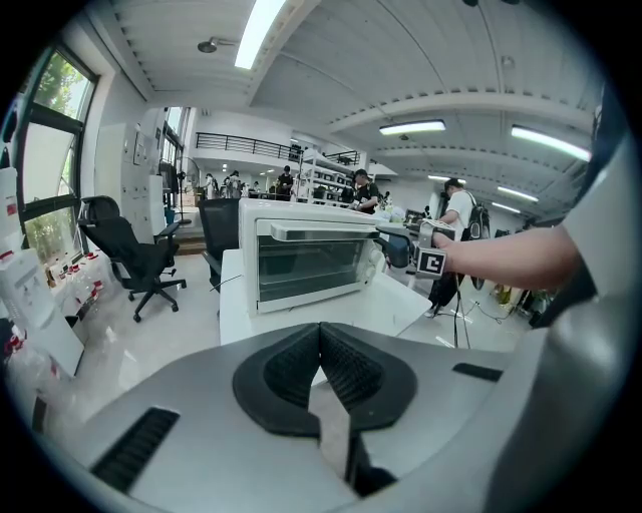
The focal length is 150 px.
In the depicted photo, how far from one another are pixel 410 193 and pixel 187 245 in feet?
20.164

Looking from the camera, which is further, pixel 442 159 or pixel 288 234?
pixel 442 159

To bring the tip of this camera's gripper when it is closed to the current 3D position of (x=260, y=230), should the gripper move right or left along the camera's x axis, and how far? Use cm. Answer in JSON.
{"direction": "left", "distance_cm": 12.6}

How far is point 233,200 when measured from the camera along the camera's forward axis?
1023 mm

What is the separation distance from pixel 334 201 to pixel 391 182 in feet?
8.818

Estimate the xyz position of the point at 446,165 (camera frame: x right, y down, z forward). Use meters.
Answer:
(3.628, -2.532, 3.245)

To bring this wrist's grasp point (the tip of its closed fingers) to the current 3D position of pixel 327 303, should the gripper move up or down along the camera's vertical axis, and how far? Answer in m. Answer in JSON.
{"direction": "down", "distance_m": 0.102}

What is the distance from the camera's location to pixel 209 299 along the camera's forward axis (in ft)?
4.364

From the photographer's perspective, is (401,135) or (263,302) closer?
(263,302)

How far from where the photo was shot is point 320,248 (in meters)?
0.419

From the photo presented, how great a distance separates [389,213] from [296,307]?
20.07 inches

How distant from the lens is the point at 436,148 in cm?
271.4

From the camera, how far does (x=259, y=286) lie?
0.347 m

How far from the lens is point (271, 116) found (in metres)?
2.440

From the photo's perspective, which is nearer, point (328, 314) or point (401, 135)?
point (328, 314)

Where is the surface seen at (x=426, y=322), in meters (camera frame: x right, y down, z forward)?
(1.217, 0.796, 1.446)

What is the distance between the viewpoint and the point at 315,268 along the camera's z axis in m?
0.432

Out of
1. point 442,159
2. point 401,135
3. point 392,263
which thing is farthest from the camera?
point 442,159

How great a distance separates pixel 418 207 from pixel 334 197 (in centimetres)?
294.0

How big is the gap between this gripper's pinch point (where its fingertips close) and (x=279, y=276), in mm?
290

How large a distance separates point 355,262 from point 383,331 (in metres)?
0.235

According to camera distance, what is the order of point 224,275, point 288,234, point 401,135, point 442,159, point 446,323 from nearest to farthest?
point 288,234
point 224,275
point 446,323
point 401,135
point 442,159

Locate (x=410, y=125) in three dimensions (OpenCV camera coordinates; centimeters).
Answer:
(142.5, -203.4, 176.1)

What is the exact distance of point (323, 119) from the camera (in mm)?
2769

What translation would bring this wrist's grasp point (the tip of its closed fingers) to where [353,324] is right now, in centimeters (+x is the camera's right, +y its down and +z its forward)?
(8.1, 14.0, 27.5)

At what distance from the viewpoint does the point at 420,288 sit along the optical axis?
2160 millimetres

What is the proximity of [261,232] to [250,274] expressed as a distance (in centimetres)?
9.4
